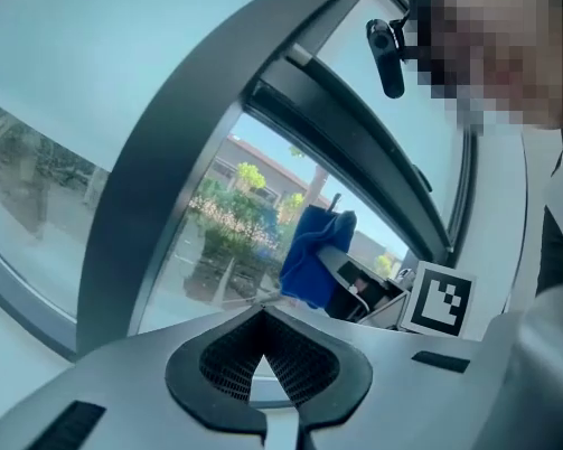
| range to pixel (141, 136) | 12.3 cm. |
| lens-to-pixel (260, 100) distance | 25.1 cm. |
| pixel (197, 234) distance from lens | 29.5 cm. |
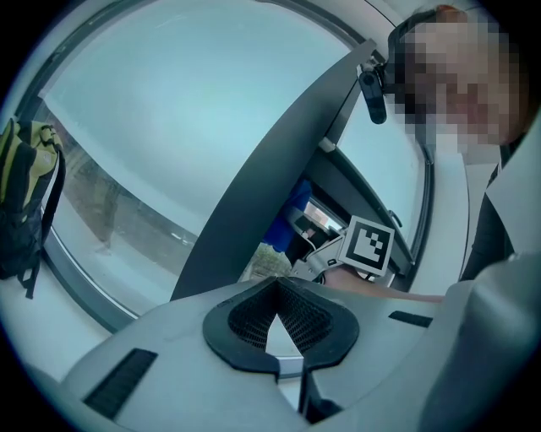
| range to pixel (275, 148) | 17.8 cm. |
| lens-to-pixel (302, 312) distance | 7.2 cm. |
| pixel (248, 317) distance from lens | 6.8 cm. |
